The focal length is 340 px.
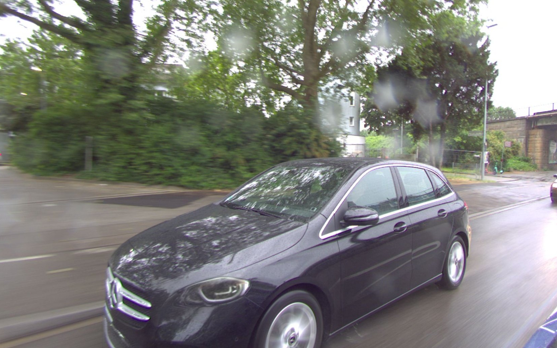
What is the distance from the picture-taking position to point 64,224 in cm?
666

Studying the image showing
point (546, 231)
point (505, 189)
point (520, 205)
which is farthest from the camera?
point (505, 189)

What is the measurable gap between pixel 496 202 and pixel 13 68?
23.8 metres

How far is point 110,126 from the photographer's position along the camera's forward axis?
13.4m

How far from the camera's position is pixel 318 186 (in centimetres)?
454

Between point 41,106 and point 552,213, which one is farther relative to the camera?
point 41,106

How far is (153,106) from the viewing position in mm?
15875

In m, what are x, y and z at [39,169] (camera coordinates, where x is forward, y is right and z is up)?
(15.03, -10.65, 0.20)

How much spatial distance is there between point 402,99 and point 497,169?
1361 centimetres

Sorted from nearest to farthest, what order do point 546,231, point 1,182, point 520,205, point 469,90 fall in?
point 546,231 < point 520,205 < point 1,182 < point 469,90

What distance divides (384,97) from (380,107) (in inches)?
117

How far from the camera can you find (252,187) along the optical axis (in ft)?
13.0

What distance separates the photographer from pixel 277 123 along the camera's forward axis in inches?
612

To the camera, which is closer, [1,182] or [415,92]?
[1,182]

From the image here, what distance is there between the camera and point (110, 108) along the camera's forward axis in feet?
44.0

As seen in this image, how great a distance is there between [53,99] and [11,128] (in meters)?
2.67

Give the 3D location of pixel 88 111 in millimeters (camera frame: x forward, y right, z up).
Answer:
(13758, -7809, 2461)

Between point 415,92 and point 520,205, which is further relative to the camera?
point 415,92

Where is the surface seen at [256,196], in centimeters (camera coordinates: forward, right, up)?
(388, -25, -25)

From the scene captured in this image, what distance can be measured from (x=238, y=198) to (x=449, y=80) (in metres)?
21.5

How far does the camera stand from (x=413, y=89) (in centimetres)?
2122

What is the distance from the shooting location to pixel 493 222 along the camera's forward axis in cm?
843

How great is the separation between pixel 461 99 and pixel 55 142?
24.4 metres
